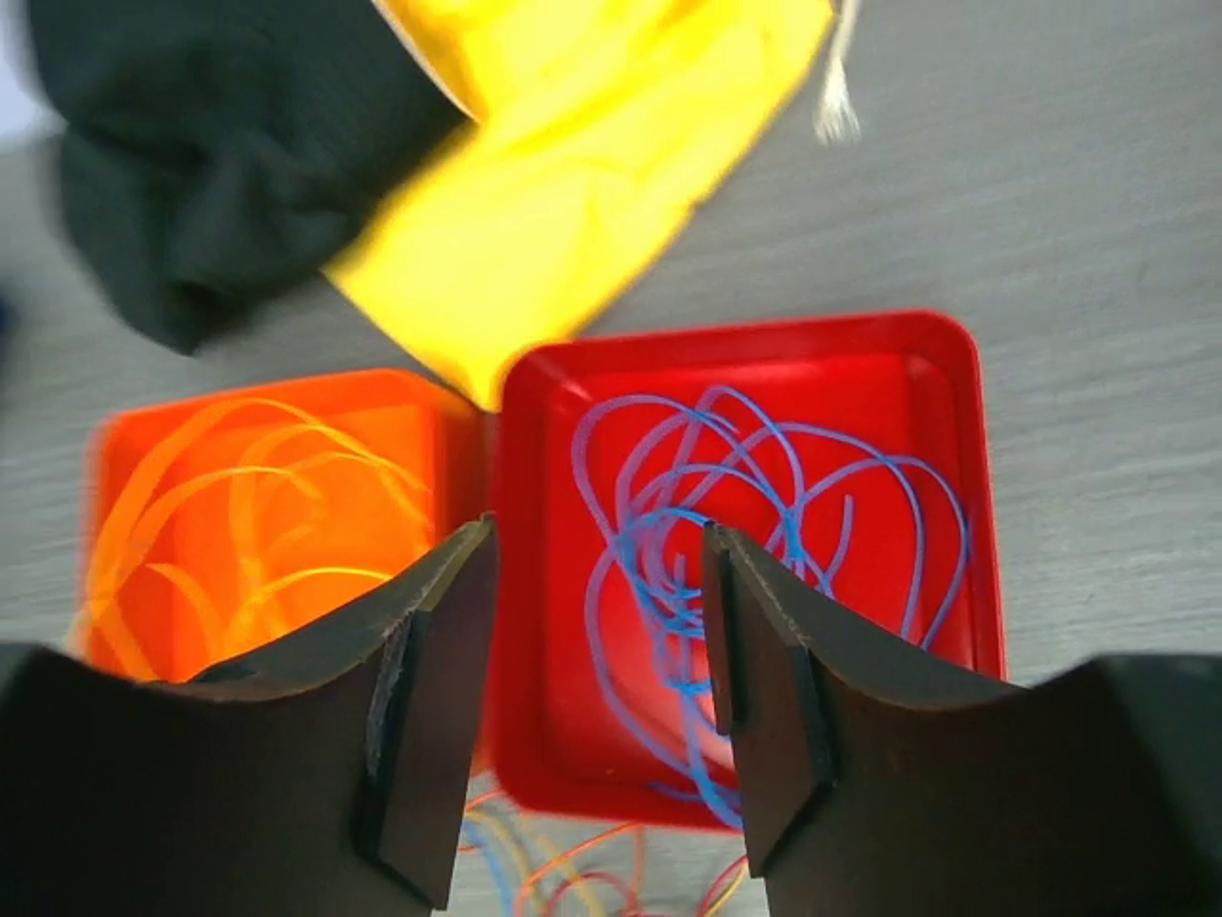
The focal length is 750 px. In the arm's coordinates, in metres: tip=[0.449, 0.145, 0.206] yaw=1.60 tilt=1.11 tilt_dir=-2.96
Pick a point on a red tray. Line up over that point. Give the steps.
Red tray: at (888, 381)
Spot straight below the gripper: (731, 586)
Gap right in the image ≈ 0.070 m
Gap up in the image ≈ 0.086 m
Image right, in the arm's axes = (cos(yaw), sin(yaw)) = (cos(1.60), sin(1.60)) = (-0.029, 1.000)
Image up, in the arm's axes = (-sin(yaw), cos(yaw)) = (-1.000, -0.029)
Move = gap right * image right + gap up * image up = 0.070 * (-0.029, 1.000) + 0.086 * (-1.000, -0.029) = (-0.088, 0.068) m
New position = tip + move = (0.449, 0.145) + (-0.088, 0.068) = (0.361, 0.213) m
Length of the move = sqrt((-0.088)^2 + 0.068^2) = 0.111 m
Already lined up (within 0.02 m)? 0.111 >= 0.02, so no
